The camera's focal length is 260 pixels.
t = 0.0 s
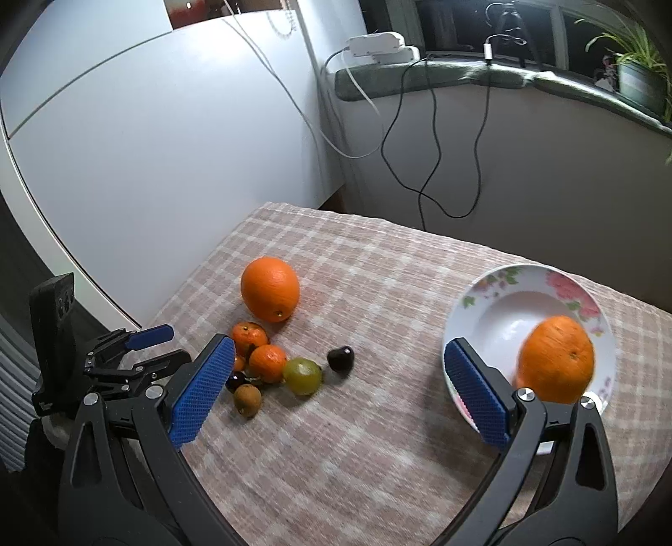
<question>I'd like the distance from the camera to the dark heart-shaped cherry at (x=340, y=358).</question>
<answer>~0.217 m</answer>
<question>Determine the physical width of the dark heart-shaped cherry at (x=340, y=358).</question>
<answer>~0.024 m</answer>
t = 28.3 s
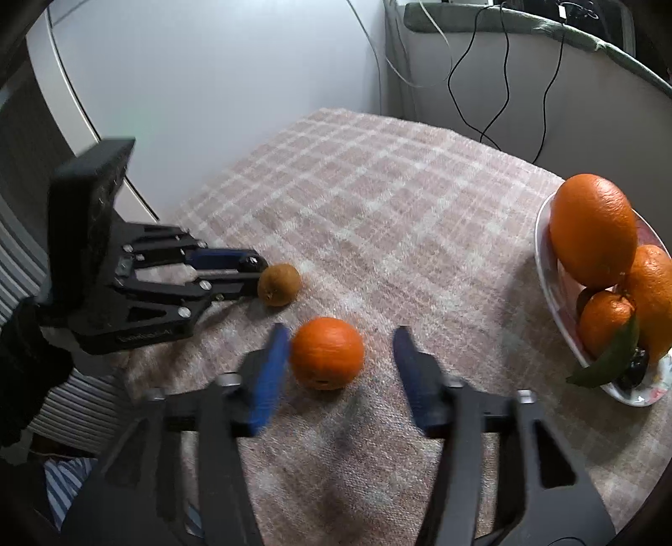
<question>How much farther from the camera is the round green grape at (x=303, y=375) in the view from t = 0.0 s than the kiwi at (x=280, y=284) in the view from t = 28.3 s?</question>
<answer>0.040 m</answer>
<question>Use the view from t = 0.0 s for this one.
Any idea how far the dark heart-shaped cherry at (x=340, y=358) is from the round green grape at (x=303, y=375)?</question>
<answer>~0.036 m</answer>
